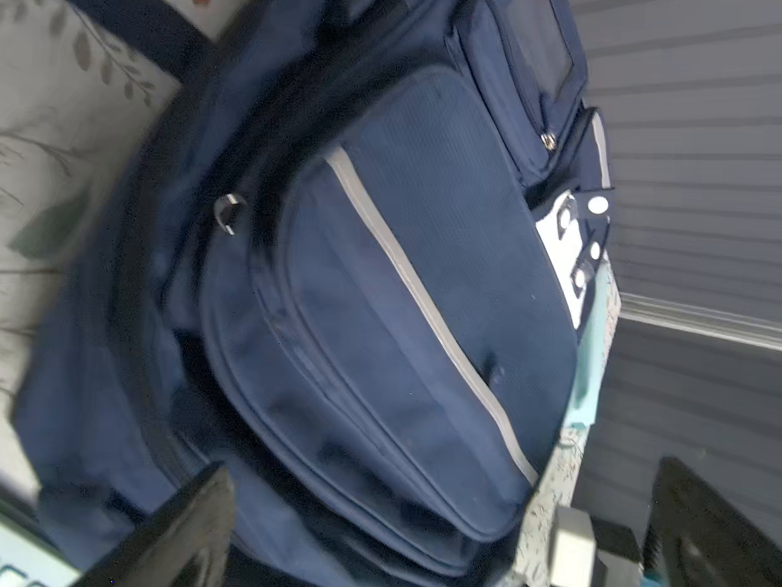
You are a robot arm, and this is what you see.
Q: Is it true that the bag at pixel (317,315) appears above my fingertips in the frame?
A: Yes.
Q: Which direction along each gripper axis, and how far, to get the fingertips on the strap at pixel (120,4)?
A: 12.8 cm left, 9.1 cm up, 13.4 cm forward.
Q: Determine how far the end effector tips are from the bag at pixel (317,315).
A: 8.1 cm.
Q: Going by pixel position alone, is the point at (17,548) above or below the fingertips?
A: Below.
